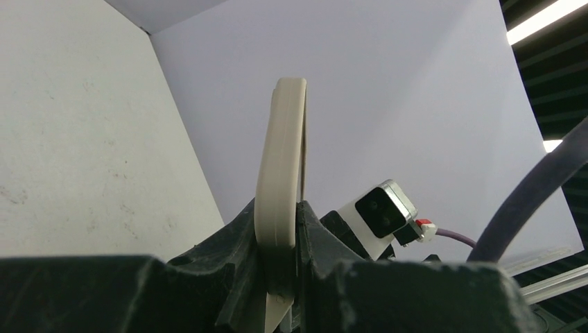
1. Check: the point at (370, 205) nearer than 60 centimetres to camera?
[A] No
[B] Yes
B
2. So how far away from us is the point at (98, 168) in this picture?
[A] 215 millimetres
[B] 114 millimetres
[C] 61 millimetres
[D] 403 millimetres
D
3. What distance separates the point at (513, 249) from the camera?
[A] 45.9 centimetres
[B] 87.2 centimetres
B
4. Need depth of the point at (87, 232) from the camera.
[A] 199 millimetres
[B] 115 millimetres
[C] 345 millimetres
C
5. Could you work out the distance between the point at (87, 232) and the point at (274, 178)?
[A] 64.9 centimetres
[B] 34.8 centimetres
B
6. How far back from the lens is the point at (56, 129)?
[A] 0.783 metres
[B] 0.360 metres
B
